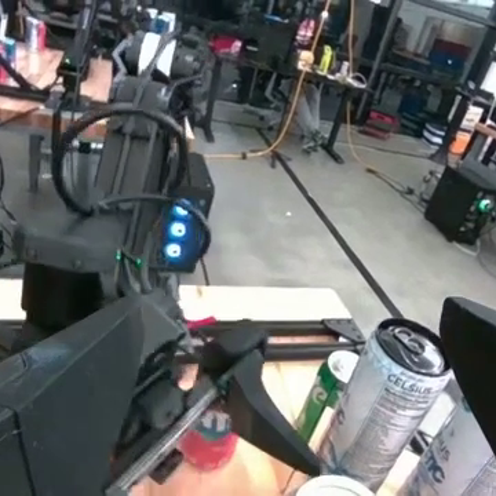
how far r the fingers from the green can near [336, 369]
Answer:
Roughly 17.2 in
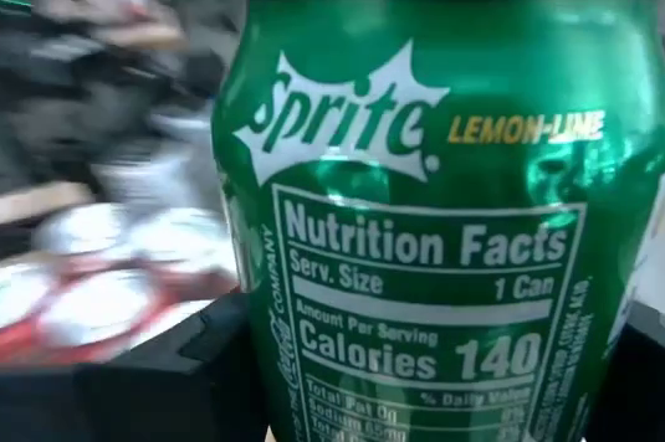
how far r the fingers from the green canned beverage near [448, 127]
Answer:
Roughly 2.7 in
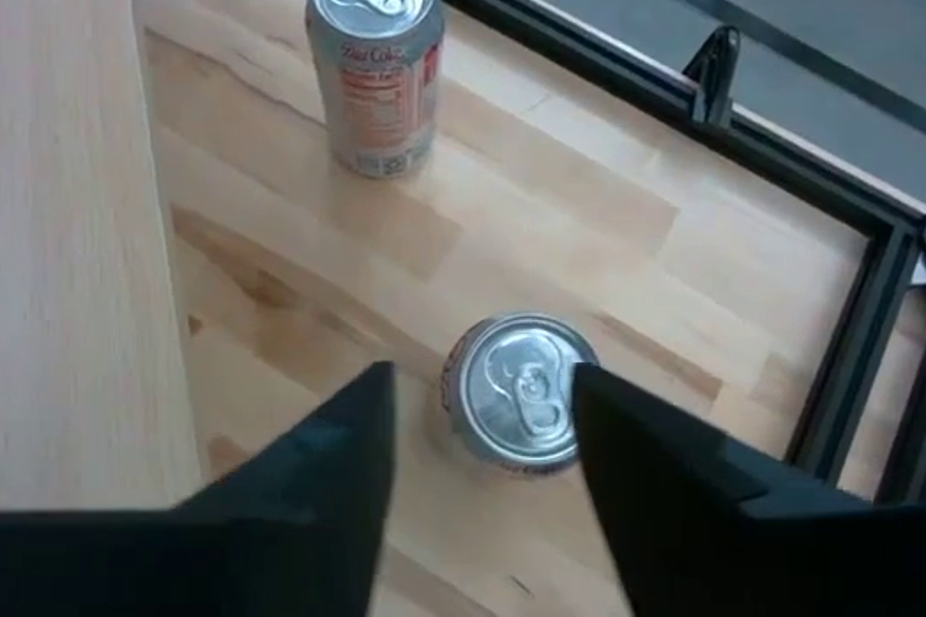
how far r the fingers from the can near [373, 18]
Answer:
Roughly 7.9 in
